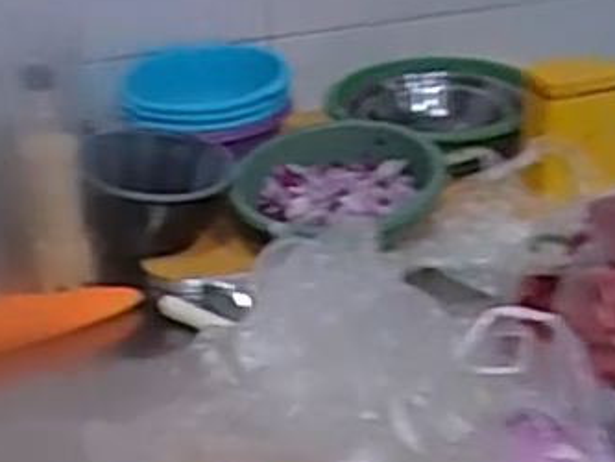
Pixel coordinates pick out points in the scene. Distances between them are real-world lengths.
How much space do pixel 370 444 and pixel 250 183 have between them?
558 mm

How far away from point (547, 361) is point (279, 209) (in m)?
0.408

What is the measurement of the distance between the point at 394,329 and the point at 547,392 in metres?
0.118

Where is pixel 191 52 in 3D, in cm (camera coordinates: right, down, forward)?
(-13.6, -21.0, 123.4)

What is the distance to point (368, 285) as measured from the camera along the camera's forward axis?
66.7 centimetres

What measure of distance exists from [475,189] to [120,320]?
36.5cm

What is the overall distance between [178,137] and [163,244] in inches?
4.96

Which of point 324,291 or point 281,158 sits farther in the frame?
point 281,158

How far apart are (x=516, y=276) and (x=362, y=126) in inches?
11.84

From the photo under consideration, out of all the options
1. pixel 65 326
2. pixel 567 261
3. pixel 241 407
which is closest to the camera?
pixel 241 407

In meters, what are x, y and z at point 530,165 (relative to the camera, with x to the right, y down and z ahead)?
(0.214, -0.065, 1.071)

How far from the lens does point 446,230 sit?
102.3cm

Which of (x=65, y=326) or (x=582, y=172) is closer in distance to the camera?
(x=65, y=326)

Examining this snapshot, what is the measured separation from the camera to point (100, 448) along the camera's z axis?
684 millimetres

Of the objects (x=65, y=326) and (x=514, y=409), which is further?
(x=65, y=326)

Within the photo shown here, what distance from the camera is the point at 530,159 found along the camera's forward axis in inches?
42.34

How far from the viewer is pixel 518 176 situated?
1072mm

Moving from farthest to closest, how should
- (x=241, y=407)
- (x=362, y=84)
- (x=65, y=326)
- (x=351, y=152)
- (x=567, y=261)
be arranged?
(x=362, y=84), (x=351, y=152), (x=65, y=326), (x=567, y=261), (x=241, y=407)

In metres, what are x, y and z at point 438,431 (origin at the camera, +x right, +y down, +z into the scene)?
(0.068, 0.105, 0.579)

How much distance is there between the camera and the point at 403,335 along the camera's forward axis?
0.635 m

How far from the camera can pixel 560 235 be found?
84.6cm

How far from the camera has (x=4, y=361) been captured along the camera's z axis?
98.4 cm

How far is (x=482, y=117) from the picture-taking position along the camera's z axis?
3.936 feet
